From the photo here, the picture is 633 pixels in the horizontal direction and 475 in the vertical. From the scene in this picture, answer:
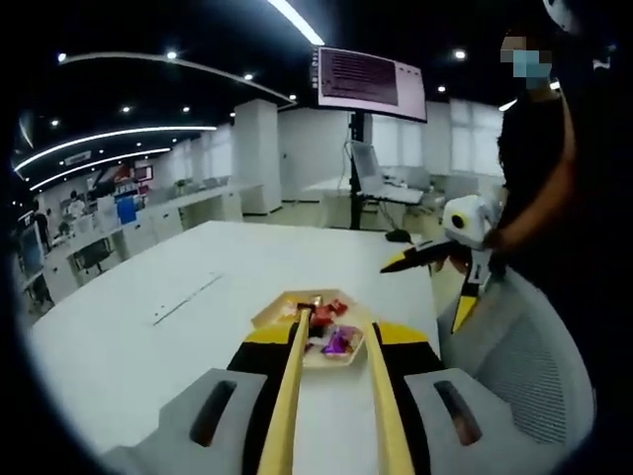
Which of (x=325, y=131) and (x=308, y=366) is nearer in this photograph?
(x=308, y=366)

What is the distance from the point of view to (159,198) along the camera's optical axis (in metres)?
2.901

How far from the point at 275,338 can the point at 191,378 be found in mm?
313

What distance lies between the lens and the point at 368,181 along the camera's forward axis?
960mm

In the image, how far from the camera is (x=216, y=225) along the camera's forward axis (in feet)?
3.563

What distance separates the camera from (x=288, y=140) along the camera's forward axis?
468.6 centimetres

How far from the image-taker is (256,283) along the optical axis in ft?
1.704

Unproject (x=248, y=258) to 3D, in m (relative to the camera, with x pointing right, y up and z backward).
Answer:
(-0.281, -0.081, -0.663)

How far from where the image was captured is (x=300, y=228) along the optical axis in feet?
3.142

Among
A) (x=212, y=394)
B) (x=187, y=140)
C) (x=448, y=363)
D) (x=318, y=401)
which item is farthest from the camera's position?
(x=187, y=140)

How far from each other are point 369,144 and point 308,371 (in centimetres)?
110.3

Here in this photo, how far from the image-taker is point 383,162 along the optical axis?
4.395 meters

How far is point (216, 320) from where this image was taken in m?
0.374

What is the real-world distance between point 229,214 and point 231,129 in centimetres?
286.5

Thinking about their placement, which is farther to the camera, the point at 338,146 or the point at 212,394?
the point at 338,146

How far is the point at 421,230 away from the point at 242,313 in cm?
299.4

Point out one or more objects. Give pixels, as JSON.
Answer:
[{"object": "white table", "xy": [148, 336]}]

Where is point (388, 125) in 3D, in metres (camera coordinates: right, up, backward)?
(1.261, 2.458, -4.129)
